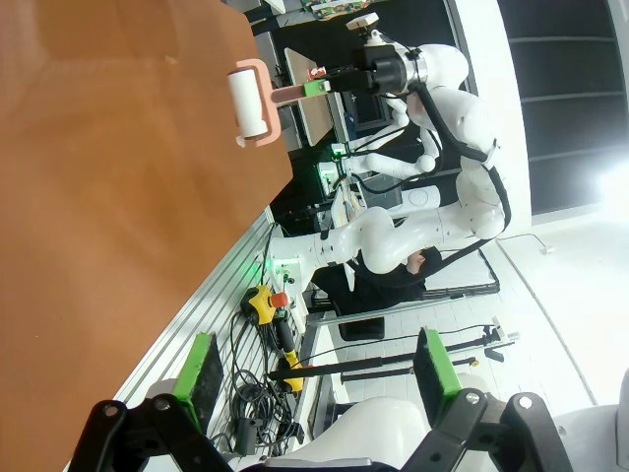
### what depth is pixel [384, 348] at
317.0cm

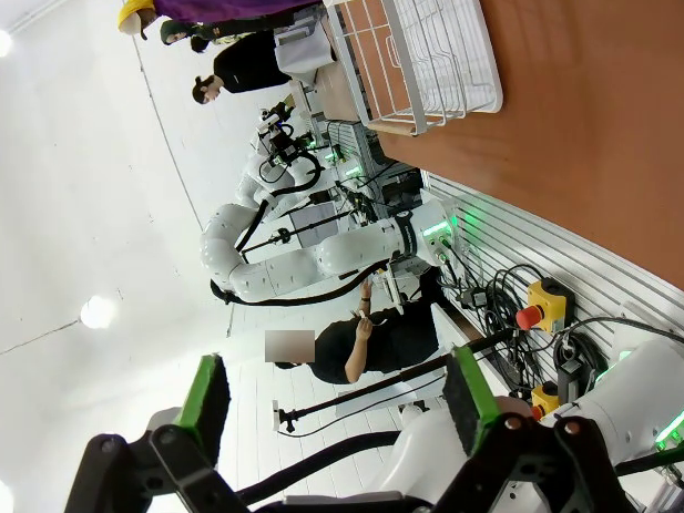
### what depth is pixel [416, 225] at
110.0cm

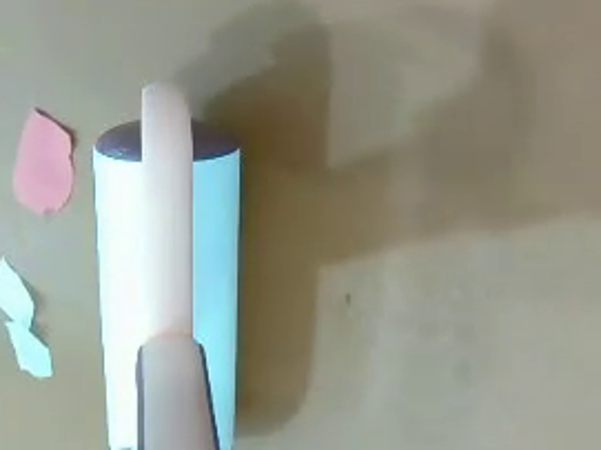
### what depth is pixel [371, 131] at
22.8cm

